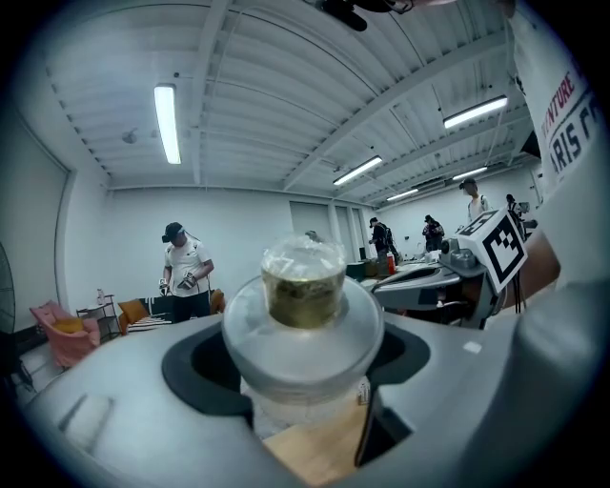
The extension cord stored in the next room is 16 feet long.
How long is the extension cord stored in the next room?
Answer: The extension cord is 16 feet long.
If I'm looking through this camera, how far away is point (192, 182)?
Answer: 2.22 metres
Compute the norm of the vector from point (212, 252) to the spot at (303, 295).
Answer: 2.97 metres
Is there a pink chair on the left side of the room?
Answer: Yes, there is.
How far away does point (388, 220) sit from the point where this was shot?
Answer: 5.59 metres
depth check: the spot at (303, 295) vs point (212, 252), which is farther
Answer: point (212, 252)
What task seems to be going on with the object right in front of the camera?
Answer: Gripping or handling a container
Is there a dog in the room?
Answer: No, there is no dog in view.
